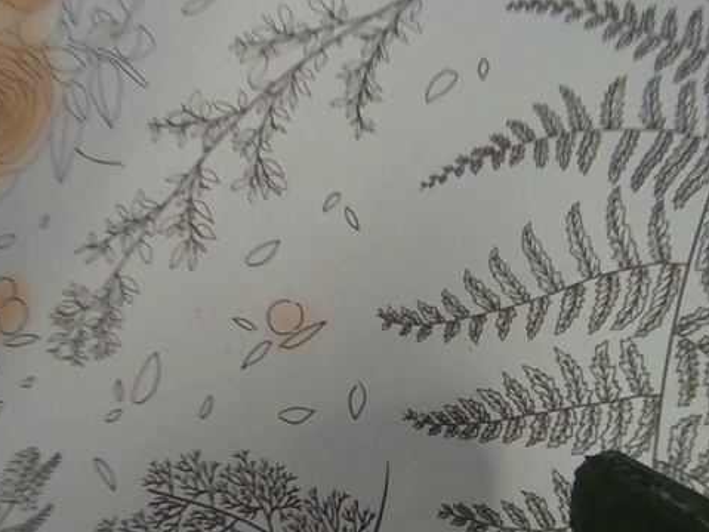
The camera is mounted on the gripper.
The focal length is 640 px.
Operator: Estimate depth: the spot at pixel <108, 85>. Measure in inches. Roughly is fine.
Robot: 6 inches
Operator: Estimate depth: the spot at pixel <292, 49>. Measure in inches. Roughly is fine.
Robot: 6 inches
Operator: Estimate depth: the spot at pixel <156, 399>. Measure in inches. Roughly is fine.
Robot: 5 inches
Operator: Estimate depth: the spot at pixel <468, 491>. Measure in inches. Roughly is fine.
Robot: 5 inches
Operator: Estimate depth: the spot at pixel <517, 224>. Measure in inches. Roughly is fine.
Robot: 5 inches
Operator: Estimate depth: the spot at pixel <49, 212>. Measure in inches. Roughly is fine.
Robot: 5 inches
